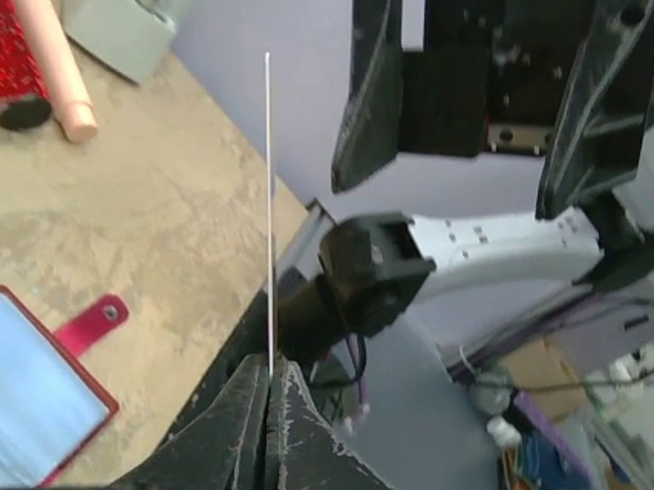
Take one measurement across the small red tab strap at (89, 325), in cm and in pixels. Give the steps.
True span ≈ 4.6 cm
Edge pixels: (64, 345), (122, 301)
Apparent span = √((122 - 64)² + (345 - 301)²) = 73 px
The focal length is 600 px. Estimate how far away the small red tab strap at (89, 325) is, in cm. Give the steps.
Depth = focal length × true span / apparent span = 600 × 4.6 / 73 = 37.8 cm
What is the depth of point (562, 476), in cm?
72.8
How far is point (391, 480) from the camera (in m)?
0.56
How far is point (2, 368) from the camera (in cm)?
31.2
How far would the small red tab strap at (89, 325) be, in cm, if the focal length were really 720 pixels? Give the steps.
Depth = focal length × true span / apparent span = 720 × 4.6 / 73 = 45.4 cm
